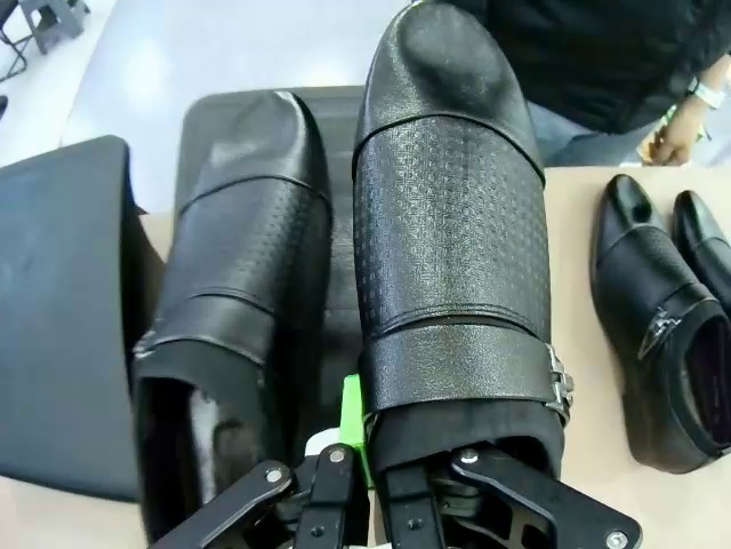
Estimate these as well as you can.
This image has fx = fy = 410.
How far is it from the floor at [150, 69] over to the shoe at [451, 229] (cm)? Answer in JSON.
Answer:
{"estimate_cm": 195.4}
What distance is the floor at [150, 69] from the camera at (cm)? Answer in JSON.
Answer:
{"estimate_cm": 151.5}
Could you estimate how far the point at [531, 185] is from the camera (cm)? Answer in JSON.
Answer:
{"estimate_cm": 14.0}
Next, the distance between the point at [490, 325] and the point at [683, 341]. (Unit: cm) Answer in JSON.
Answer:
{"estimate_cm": 23.1}
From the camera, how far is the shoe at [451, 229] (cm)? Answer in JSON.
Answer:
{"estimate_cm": 12.4}
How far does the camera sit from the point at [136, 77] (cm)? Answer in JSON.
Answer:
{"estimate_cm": 151.0}
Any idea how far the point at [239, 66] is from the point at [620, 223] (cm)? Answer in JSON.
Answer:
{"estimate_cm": 161.8}
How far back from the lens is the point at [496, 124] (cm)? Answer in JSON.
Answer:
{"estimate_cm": 14.0}
